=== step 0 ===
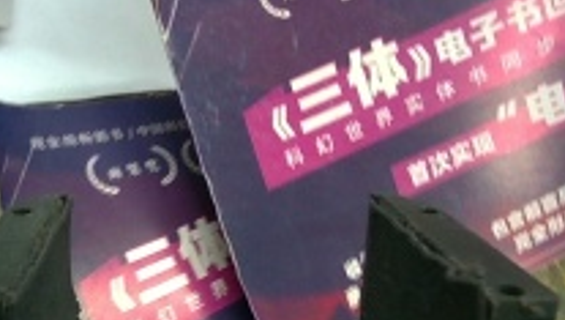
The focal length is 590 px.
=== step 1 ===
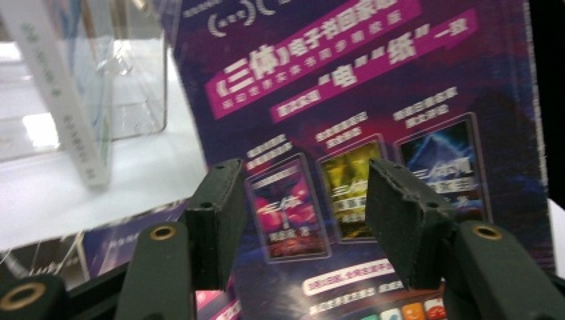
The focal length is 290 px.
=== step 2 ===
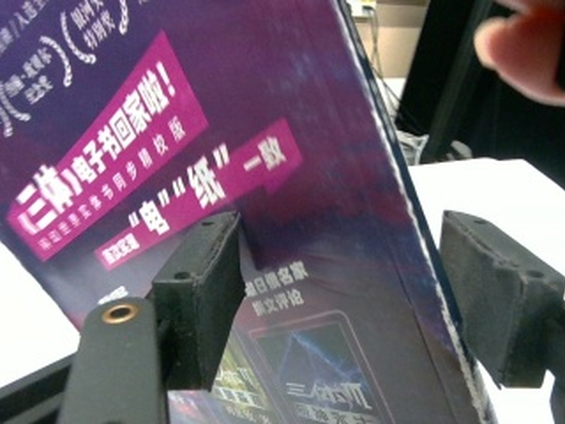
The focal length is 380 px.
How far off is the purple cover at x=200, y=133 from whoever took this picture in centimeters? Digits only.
10.8
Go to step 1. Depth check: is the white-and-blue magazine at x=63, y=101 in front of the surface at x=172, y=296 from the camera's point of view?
no
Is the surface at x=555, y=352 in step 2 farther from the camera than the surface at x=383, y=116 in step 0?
no
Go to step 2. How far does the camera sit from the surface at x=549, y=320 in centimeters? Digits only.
6.7
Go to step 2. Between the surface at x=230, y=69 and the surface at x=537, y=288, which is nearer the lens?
surface at x=537, y=288
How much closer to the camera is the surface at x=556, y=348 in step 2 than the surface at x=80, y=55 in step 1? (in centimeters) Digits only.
11.7
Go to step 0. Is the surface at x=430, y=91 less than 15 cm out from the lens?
no
